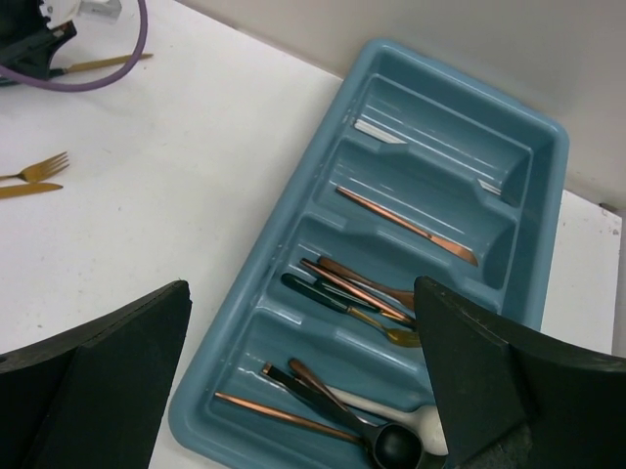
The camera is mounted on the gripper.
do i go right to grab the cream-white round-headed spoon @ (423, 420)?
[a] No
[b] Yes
b
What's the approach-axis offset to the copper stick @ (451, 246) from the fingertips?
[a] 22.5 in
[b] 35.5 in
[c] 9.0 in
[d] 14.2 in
c
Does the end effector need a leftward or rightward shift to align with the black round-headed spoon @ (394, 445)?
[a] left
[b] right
b
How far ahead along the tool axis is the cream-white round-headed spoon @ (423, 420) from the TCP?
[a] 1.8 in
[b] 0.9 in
b
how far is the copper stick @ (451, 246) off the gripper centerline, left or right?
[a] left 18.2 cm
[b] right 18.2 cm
b
